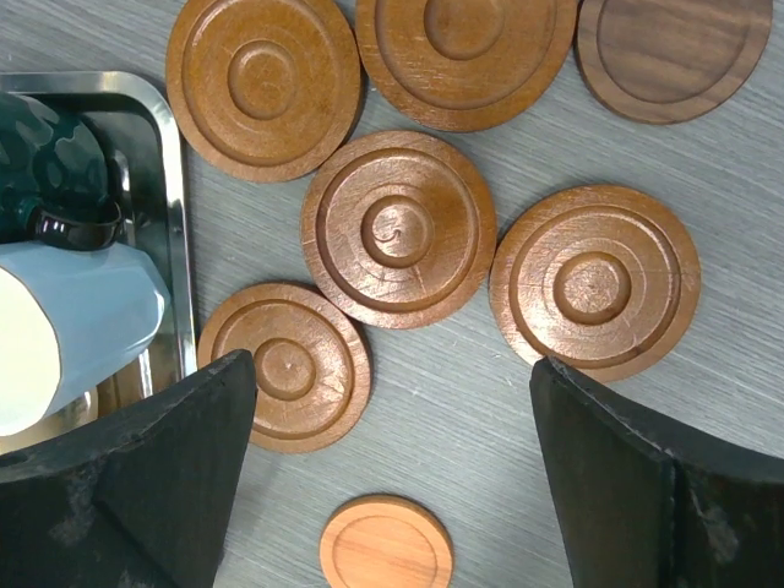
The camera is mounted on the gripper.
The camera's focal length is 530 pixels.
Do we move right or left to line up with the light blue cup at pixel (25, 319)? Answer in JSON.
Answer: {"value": "left"}
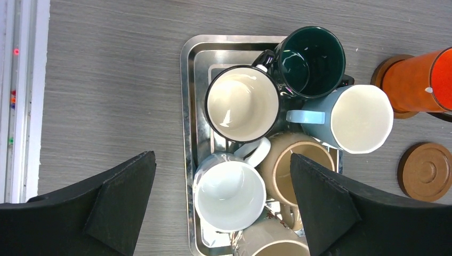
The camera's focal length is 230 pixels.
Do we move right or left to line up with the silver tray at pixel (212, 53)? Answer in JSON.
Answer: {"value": "left"}
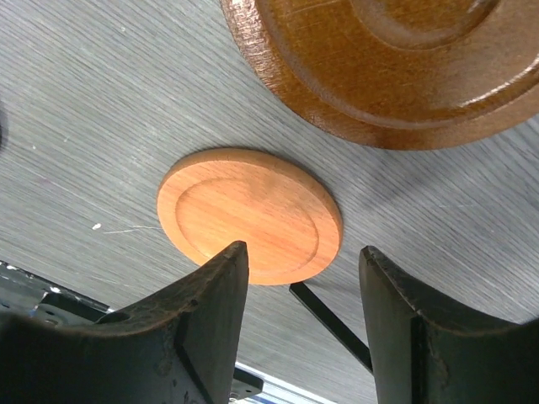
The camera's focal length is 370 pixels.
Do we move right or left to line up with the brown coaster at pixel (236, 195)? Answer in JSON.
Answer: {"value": "left"}
